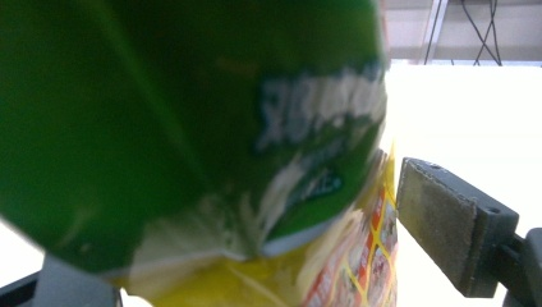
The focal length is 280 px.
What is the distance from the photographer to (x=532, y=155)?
208mm

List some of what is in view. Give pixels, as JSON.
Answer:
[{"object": "pouch", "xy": [193, 128]}]

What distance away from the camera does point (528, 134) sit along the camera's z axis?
9.05 inches

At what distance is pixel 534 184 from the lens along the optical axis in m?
0.184

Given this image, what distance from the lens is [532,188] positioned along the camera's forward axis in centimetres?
18.1

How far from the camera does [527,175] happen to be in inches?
7.51

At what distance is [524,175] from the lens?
191mm
